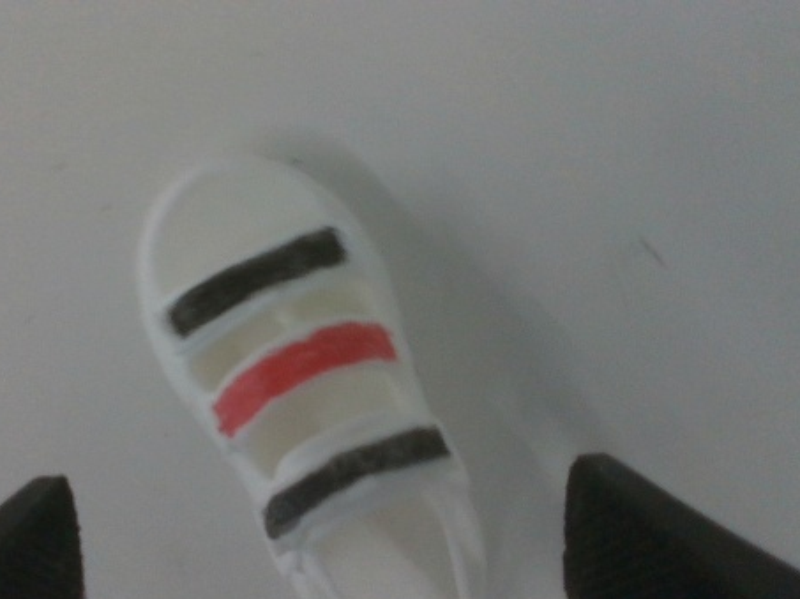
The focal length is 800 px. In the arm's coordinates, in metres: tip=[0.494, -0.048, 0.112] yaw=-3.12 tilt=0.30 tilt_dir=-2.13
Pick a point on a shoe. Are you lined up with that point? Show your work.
Shoe: pixel (306, 407)
Where the gripper would land: (288, 445)
Offset right in the image ≈ 0.005 m
Offset up in the image ≈ 0.008 m
Image right, in the arm's axes = (cos(yaw), sin(yaw)) = (cos(-3.12), sin(-3.12)) = (-1.000, -0.022)
Image up, in the arm's axes = (-sin(yaw), cos(yaw)) = (0.022, -1.000)
Move = offset right · image right + offset up · image up = 0.005 · (-1.000, -0.022) + 0.008 · (0.022, -1.000) = (-0.005, -0.008) m
New position = tip + move = (0.494, -0.048) + (-0.005, -0.008) = (0.489, -0.056) m
Distance to move = √((-0.005)² + (-0.008)²) = 0.009 m
Lined up (within 0.02 m)? 0.009 < 0.02, so yes
